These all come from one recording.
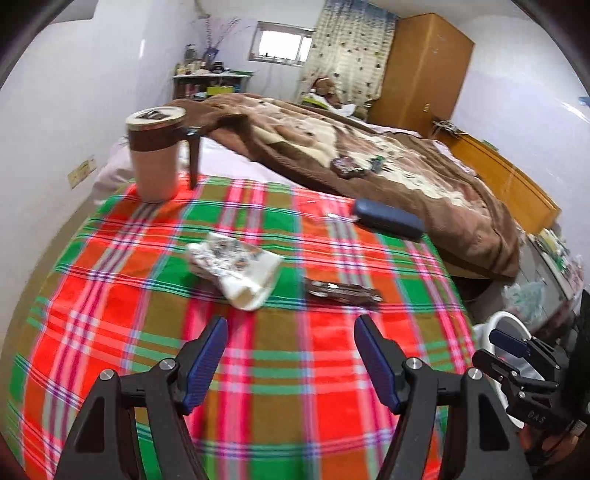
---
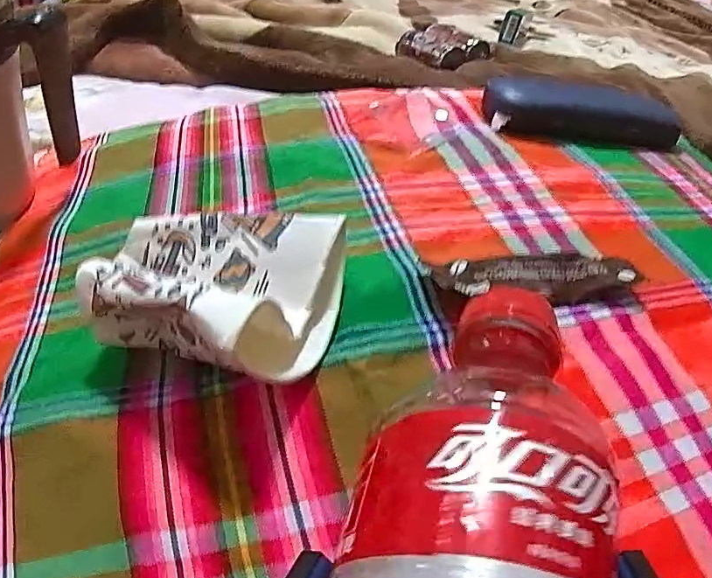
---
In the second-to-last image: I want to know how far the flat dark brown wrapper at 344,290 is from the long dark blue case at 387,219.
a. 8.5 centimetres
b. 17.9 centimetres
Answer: b
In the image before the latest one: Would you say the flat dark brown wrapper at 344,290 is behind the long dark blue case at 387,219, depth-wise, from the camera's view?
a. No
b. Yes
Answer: a
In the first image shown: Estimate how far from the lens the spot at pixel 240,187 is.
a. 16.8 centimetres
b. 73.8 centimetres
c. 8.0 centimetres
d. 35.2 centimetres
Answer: d
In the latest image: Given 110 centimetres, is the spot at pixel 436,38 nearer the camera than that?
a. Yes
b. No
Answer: a
